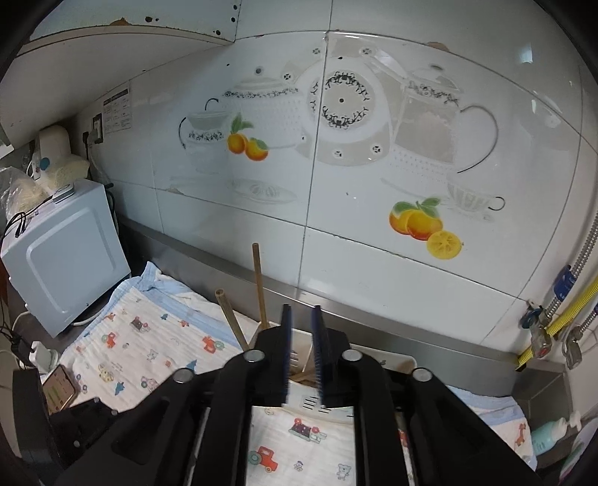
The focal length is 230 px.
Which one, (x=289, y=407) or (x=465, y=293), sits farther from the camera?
(x=289, y=407)

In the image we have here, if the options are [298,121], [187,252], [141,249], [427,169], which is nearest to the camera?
[427,169]

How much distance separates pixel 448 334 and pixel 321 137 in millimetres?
339

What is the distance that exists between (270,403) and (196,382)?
0.026 metres

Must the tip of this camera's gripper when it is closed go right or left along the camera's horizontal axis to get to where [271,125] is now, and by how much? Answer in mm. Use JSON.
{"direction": "left", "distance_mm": 33}

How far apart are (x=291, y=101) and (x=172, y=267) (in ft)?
1.353

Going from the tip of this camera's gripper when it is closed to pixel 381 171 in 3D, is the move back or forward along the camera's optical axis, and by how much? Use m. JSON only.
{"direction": "forward", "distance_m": 0.097}

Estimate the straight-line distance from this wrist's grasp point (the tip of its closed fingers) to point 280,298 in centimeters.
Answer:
22.9

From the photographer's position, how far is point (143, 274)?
0.479 m

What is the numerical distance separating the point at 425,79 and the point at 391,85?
0.038m

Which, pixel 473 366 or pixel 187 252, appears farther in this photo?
pixel 187 252

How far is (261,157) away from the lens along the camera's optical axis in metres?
0.274

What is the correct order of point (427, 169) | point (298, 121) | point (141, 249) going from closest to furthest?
1. point (427, 169)
2. point (298, 121)
3. point (141, 249)

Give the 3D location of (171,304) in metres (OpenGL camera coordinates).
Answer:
(-0.274, -0.108, -0.435)

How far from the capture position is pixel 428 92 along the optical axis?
0.159 metres

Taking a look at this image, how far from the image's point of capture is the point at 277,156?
0.870ft

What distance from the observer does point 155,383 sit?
29.0cm

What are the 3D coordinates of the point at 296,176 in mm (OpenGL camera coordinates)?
(-2, 95, -270)

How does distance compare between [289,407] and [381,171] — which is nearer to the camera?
[381,171]

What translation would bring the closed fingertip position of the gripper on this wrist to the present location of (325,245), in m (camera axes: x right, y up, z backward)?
(0.035, 0.048, -0.176)

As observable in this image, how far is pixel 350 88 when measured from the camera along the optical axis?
0.622 feet

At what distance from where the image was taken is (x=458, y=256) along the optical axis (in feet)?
0.765

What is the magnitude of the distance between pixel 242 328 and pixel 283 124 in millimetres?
339

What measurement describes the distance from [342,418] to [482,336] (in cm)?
25.5

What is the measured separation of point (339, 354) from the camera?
0.267 feet

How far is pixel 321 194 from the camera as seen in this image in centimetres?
27.0

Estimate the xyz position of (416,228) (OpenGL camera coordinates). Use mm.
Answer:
(138, 30, -241)
